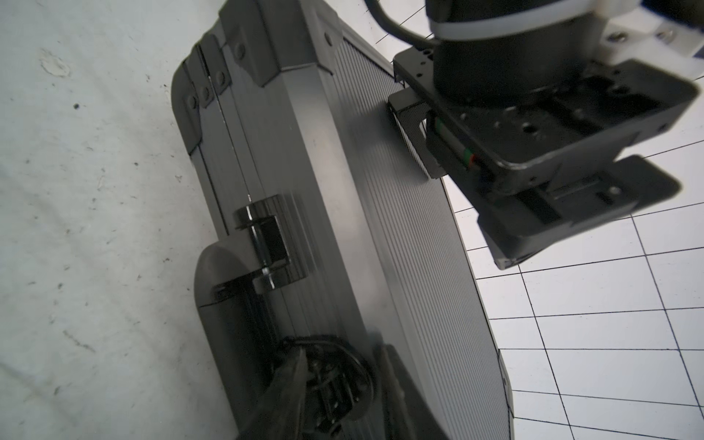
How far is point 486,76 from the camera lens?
95mm

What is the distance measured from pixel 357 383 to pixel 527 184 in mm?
85

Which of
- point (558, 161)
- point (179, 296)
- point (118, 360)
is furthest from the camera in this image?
point (179, 296)

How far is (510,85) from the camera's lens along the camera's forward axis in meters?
0.094

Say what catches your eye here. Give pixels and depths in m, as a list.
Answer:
- black handle [228,324]: 0.113 m

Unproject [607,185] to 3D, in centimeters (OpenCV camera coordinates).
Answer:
(9.7, -1.2, 9.1)

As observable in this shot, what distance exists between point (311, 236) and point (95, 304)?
9.6 cm

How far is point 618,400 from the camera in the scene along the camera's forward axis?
0.416 m

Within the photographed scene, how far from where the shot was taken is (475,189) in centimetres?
10.2

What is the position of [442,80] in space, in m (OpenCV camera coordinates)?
(0.043, -0.056, 0.107)

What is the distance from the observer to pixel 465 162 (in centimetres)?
10.3

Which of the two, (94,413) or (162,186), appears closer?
(94,413)

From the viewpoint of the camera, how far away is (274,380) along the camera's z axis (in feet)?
0.240

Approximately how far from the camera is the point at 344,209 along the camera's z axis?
0.303ft

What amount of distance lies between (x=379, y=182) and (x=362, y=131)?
1.03 inches

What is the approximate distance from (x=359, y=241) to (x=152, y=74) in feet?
0.518

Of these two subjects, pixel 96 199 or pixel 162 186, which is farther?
pixel 162 186

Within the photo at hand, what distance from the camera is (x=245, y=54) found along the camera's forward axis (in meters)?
0.098
